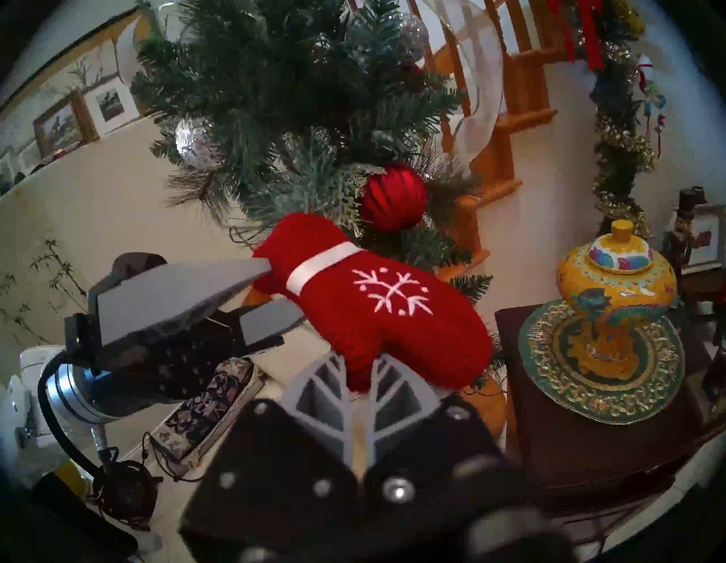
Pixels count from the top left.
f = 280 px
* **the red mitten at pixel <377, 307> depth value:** 104 mm
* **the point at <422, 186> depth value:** 282 mm
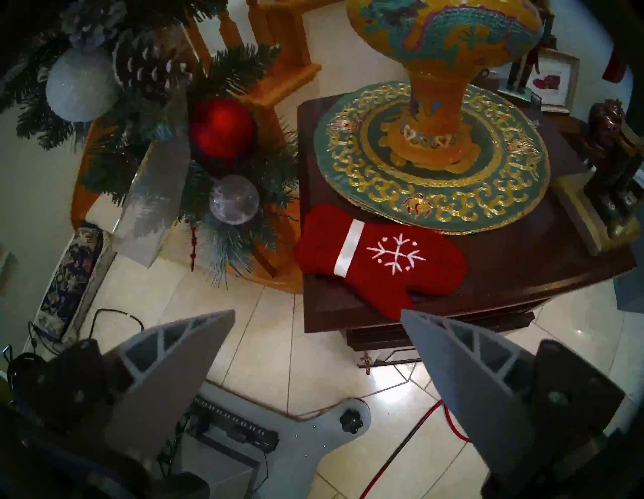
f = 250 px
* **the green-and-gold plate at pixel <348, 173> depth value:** 242 mm
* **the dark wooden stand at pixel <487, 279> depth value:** 177 mm
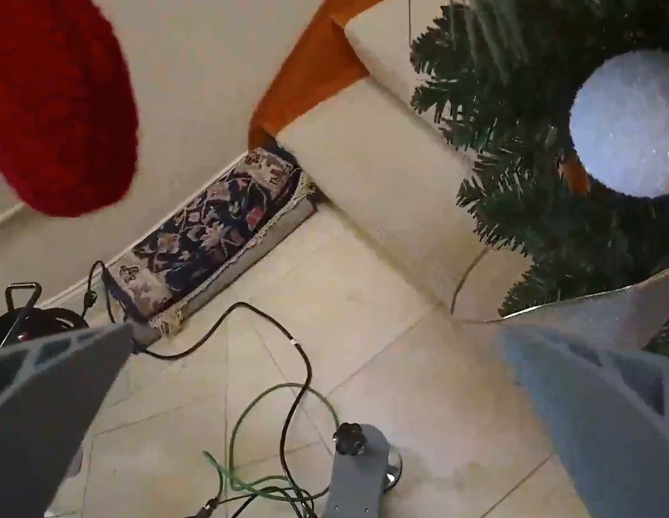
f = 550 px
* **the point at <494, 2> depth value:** 160 mm
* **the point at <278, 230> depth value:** 1623 mm
